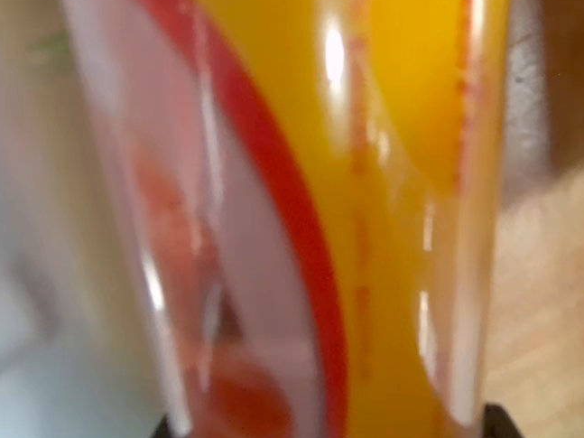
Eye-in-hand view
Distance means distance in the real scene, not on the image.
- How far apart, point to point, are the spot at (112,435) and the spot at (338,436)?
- They're about 4.6 centimeters apart.
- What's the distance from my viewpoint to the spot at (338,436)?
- The spot at (338,436) sits about 6.7 centimeters away.
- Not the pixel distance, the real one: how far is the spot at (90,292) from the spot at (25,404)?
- About 1.5 centimeters apart.
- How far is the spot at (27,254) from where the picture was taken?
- Looks like 8.0 centimeters.
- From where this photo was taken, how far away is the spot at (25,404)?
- About 8.8 centimeters from the camera.
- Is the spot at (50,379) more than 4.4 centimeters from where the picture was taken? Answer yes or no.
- yes
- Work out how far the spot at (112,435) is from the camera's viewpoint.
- That's 10.0 centimeters.
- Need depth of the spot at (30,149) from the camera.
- About 7.6 centimeters.
